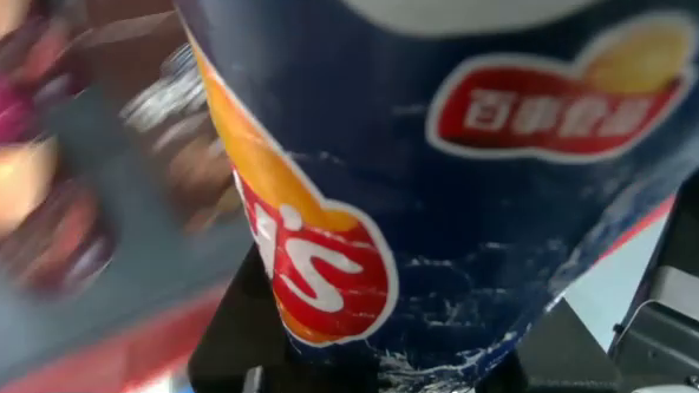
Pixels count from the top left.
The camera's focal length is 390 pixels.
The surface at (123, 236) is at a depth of 9 in.
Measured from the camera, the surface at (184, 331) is 9 in away.
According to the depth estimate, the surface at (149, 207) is 9 in from the camera.
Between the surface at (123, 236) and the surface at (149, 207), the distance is 1 in.
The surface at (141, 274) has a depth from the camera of 9 in.
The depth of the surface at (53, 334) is 8 in.
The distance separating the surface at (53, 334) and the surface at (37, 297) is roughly 1 in.
